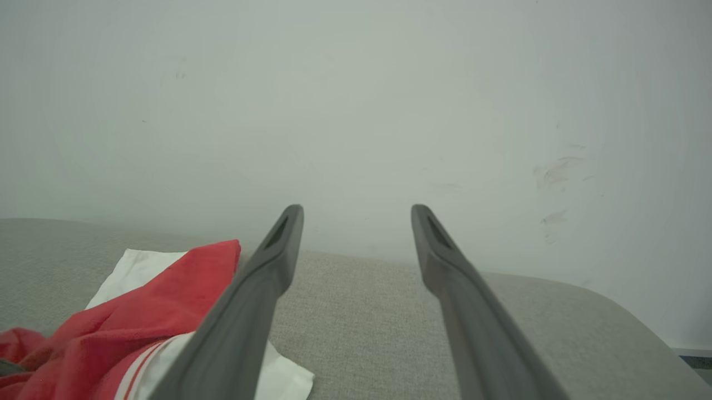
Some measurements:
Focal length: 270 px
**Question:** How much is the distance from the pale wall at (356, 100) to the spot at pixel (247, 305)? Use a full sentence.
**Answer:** Measured point to point, the pale wall at (356, 100) and the spot at pixel (247, 305) are 47.8cm apart.

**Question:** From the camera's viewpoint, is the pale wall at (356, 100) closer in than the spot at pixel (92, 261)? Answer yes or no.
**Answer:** No

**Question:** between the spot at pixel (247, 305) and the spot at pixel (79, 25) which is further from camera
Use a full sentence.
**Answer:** As for the spot at pixel (247, 305) and the spot at pixel (79, 25), the farther away is the spot at pixel (79, 25).

